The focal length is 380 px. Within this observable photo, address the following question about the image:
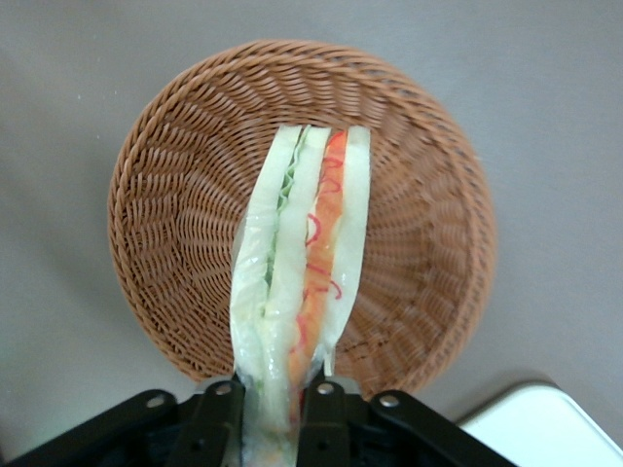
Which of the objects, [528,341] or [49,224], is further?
[49,224]

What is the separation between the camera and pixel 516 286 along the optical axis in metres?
0.314

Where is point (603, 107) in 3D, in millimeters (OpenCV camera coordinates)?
(208, -95, 271)

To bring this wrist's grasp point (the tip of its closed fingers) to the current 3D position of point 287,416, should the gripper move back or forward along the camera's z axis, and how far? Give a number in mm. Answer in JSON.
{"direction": "back", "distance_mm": 42}

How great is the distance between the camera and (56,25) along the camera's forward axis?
0.318 m

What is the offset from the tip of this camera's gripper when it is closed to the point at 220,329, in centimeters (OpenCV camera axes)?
(-7.5, 3.2, 18.6)

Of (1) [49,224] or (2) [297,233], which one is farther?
(1) [49,224]

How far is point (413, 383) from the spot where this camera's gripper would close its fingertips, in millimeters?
166

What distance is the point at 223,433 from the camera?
9.0 centimetres

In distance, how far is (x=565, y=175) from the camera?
0.286m

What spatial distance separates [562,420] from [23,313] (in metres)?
0.547

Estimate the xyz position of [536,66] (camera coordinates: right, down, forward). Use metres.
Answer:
(0.161, -0.124, 0.271)

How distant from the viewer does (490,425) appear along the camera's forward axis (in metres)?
0.349

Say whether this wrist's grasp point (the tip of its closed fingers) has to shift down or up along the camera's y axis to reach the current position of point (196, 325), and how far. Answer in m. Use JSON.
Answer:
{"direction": "down", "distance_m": 0.026}

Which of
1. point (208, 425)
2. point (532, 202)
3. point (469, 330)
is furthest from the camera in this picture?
point (532, 202)

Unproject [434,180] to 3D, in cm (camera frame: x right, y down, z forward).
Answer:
(8.7, -4.2, 27.1)

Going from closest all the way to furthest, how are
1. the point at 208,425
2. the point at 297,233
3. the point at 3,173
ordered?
1. the point at 208,425
2. the point at 297,233
3. the point at 3,173

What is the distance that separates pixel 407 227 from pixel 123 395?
35.7cm

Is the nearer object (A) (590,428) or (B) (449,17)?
(B) (449,17)

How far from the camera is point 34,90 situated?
1.105 ft

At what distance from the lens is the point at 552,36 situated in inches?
10.41

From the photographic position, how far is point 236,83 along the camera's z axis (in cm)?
26.6

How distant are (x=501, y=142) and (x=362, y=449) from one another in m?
0.260

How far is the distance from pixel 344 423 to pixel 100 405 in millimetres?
435

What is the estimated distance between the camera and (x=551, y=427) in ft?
1.114

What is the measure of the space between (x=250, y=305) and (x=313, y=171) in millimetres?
59

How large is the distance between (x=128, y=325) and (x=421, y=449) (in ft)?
1.215
